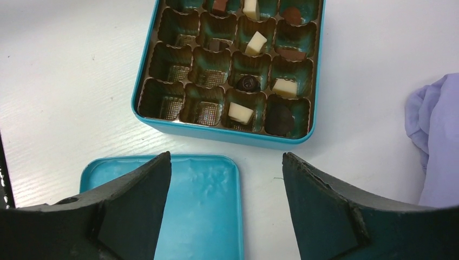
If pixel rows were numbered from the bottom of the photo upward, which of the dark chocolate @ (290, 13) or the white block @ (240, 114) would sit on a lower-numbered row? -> the white block
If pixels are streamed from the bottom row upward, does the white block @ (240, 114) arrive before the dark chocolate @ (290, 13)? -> yes
